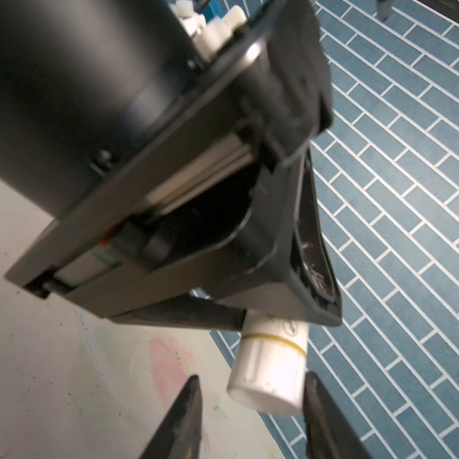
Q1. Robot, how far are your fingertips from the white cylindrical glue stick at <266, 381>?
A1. 0.7 inches

